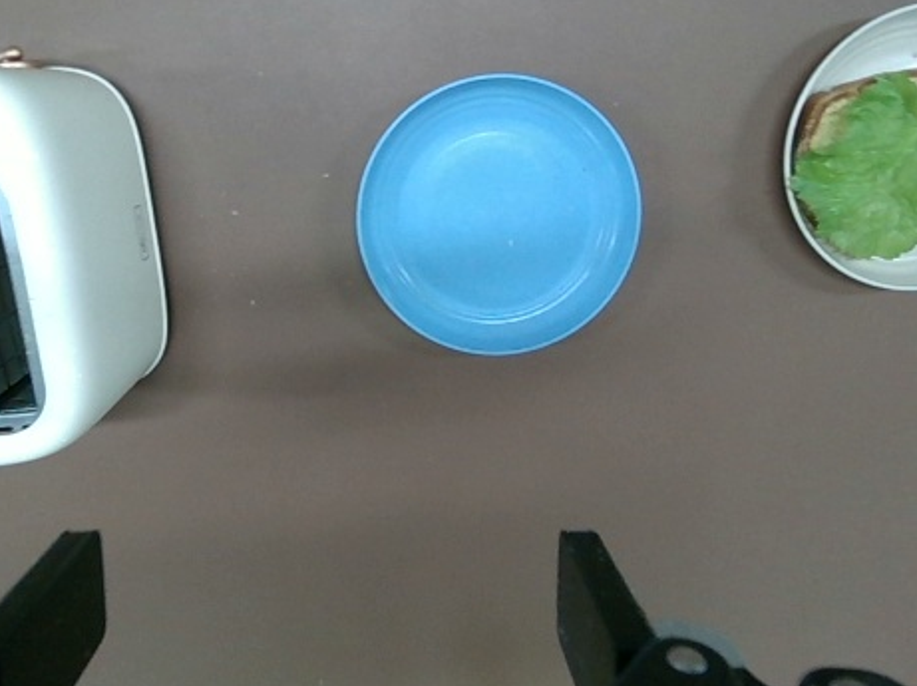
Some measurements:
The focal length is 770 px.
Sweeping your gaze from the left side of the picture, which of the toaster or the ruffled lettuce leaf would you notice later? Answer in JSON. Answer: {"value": "the ruffled lettuce leaf"}
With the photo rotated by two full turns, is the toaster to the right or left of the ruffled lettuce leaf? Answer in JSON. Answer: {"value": "left"}
